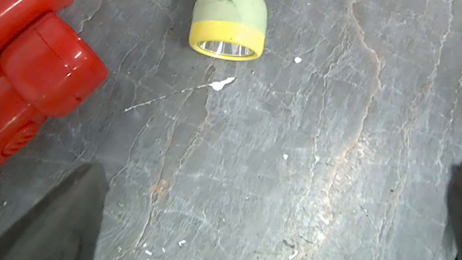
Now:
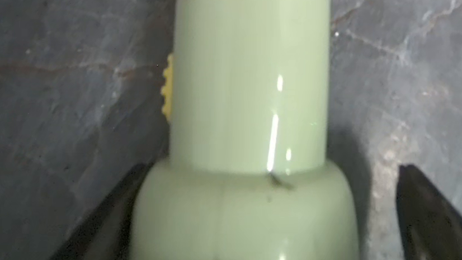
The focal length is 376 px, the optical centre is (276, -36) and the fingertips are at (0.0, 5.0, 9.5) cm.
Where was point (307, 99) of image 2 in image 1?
out of view
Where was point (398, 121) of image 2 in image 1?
[296, 12]
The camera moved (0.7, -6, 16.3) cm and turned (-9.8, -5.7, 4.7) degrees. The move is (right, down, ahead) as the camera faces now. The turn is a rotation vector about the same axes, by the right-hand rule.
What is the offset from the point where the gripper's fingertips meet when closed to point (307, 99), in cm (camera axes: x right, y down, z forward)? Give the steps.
Match in image 1: out of view, so can't triangulate
Estimated depth: about 7.7 cm
Right of the camera: about 0.6 cm
Down from the camera: about 2.6 cm
From the fingertips = (right, down, depth) - fingertips = (0.6, 2.6, 7.7) - (0.0, 5.0, 9.5) = (0.6, -2.4, -1.8) cm
Between the fingers? no
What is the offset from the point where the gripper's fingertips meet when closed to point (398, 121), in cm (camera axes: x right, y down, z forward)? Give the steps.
Match in image 1: (296, 12)
Lens distortion: small
With the camera's turn undone = (296, 12) rotated by (9.8, 5.7, -4.7) degrees = (335, -56)
Disparity in y = -56 - 121 = -177 px
Pixels from centre = -56 - (-36) = -20 px
Depth = (focal length * move down - pixels from centre * move ahead) / disparity = (376 * (-6) - (-20) * 16.3) / (-177) = (-2256 - (-326)) / (-177) = -1930 / (-177) = 10.9 cm
Right of the camera: about 3.5 cm
Down from the camera: about 4.3 cm
From the fingertips = (right, down, depth) - fingertips = (3.5, 4.3, 10.9) - (0.0, 5.0, 9.5) = (3.5, -0.7, 1.4) cm
Between the fingers? no
